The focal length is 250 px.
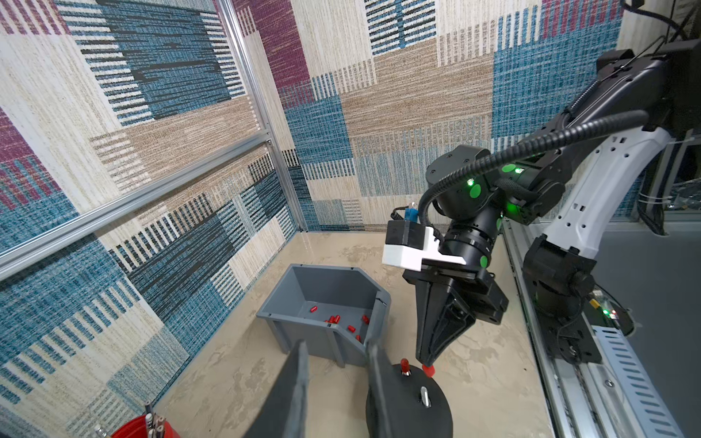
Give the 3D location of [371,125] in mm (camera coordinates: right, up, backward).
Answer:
(99, 246, -744)

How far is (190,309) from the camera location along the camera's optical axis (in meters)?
0.630

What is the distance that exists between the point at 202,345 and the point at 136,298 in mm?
213

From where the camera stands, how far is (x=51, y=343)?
16.42 inches

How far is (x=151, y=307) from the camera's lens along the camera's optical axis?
554mm

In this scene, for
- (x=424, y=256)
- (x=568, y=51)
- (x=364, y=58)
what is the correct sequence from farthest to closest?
1. (x=364, y=58)
2. (x=568, y=51)
3. (x=424, y=256)

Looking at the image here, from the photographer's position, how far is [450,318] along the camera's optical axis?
284 millimetres

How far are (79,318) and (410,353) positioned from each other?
621 millimetres

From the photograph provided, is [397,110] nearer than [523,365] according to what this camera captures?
No

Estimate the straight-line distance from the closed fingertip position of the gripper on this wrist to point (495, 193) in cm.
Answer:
28.8

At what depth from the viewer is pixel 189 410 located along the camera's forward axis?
0.499 metres

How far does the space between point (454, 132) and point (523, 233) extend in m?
0.318

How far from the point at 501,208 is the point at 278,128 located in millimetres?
755

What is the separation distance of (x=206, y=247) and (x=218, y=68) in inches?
19.22

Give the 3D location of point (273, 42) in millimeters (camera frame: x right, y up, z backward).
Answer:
(-197, 477, -736)

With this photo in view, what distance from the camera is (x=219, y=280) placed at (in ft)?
2.337

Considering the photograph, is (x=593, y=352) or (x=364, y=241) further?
(x=364, y=241)

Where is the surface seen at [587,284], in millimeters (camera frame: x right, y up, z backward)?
(410, -112, -405)

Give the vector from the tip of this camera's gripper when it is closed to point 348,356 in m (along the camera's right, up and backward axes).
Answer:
(0.018, -0.215, -0.386)

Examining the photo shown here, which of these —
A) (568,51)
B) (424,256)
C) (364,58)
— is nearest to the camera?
(424,256)

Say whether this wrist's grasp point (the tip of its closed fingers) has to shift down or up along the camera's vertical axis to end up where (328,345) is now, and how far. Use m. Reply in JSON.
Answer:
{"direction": "down", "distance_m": 0.195}

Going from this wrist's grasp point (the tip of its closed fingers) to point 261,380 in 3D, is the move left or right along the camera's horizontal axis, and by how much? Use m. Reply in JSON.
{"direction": "left", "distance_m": 0.162}

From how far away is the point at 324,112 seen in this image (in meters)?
0.782

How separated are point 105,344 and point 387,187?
0.778 meters

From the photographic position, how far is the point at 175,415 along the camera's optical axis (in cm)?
49.7

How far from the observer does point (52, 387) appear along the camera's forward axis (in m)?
0.416
